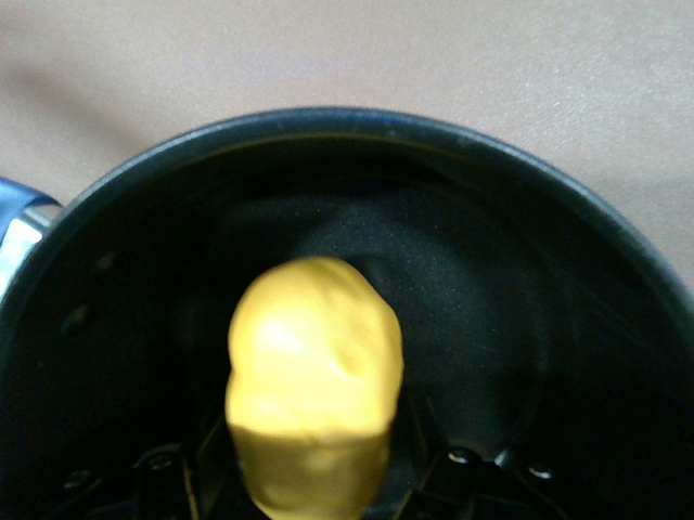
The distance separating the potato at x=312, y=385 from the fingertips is 5.5 centimetres.
